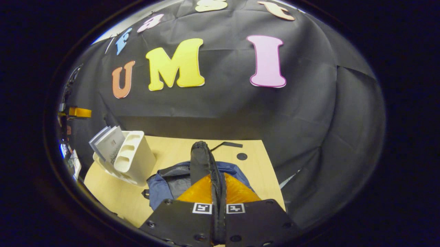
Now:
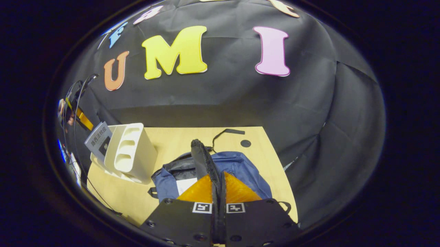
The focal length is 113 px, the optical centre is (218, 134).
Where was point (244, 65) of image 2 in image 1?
[239, 78]
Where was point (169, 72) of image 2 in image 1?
[170, 85]
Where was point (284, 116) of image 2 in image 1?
[283, 128]
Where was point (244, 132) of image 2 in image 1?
[241, 145]
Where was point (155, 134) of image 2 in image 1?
[156, 143]
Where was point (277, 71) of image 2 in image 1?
[273, 82]
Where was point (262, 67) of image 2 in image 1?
[257, 79]
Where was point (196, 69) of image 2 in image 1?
[195, 82]
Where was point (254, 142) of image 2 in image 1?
[250, 155]
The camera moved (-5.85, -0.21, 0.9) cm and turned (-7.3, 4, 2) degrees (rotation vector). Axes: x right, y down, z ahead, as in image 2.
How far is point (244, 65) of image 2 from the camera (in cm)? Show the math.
Match in image 1: (239, 78)
Lens distortion: too large to triangulate
Depth by eye ≈ 41.2 cm
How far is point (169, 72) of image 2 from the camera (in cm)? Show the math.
Match in image 1: (170, 85)
Lens distortion: too large to triangulate
Depth by eye ≈ 46.3 cm
